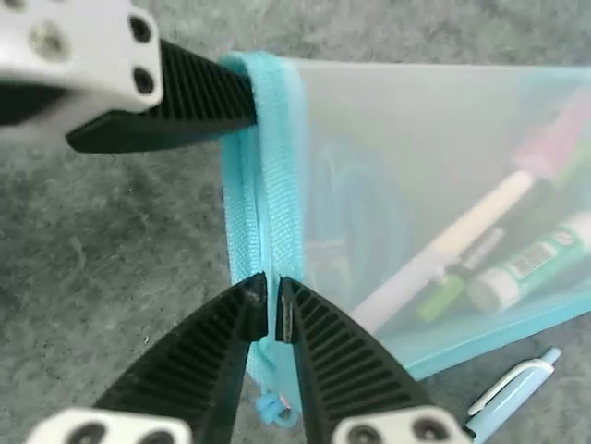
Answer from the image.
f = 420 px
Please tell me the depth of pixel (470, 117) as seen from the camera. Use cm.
20.5 cm.
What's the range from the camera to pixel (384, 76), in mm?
194 mm.
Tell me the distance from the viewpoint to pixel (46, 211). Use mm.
178 mm.
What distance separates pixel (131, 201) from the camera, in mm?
185 mm.
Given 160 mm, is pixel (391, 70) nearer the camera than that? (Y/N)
N.
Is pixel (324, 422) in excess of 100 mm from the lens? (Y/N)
N.
